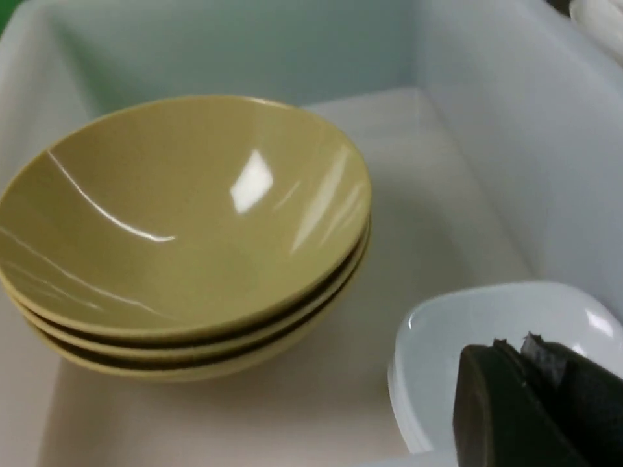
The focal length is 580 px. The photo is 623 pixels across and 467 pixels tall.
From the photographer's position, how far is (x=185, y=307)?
0.387 metres

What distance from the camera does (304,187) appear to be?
1.343ft

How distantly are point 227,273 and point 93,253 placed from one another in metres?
0.092

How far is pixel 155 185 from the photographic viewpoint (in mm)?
431

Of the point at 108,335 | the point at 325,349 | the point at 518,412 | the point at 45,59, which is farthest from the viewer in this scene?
the point at 45,59

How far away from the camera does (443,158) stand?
0.549 m

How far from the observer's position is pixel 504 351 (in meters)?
0.110

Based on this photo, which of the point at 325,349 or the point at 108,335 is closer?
the point at 108,335

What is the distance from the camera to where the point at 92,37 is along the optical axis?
0.565m

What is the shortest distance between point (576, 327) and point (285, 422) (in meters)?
0.178

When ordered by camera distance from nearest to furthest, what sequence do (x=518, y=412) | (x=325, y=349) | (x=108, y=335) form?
1. (x=518, y=412)
2. (x=108, y=335)
3. (x=325, y=349)

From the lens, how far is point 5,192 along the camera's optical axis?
0.346 meters

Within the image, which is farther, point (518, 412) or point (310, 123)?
point (310, 123)

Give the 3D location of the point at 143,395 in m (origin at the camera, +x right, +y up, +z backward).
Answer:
(-0.109, -0.105, -0.375)

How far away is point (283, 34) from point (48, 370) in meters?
0.380

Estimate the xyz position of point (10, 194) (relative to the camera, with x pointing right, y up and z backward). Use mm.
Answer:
(-181, 23, -348)

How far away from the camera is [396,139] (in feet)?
1.894

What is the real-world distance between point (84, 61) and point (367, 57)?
0.931ft

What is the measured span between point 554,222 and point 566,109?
0.244ft

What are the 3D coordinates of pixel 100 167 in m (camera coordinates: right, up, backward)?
(-0.149, 0.047, -0.409)

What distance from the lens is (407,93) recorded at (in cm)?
63.1

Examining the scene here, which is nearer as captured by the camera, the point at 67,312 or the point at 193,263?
the point at 67,312

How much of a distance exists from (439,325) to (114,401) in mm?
211
